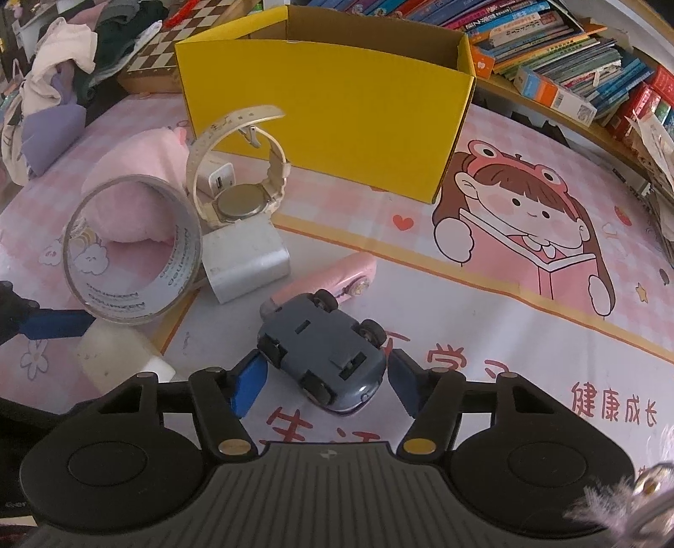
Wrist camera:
Tell me if the surface at <338, 172> is nearer to the camera than 10cm.
Answer:
no
Distance from camera: which is greater, the surface at <258, 66> or the surface at <587, 235>?
Answer:
the surface at <587, 235>
I'd like the distance from the camera to the surface at <269, 33>. No need to be exact.
Answer:
Looks like 30cm.
Of the surface at <247, 111> and the surface at <485, 280>, which has the smaller depth?
Answer:
The surface at <247, 111> is in front.
Depth estimate for the surface at <401, 124>, please. No need to be exact.
Answer:
20cm, roughly.
Please give distance of the surface at <485, 280> from the surface at <401, 124>. No need to be exact.
Answer:
About 13cm, straight-line.
